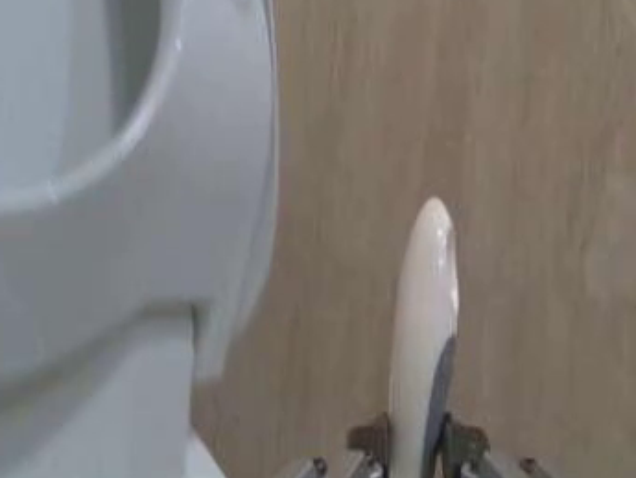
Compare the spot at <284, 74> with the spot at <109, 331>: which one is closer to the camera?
The spot at <109, 331>
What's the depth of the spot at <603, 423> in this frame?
0.555 metres
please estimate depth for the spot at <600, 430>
0.556 metres
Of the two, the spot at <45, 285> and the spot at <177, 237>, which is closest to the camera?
The spot at <45, 285>
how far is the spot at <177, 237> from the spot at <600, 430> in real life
0.436 metres
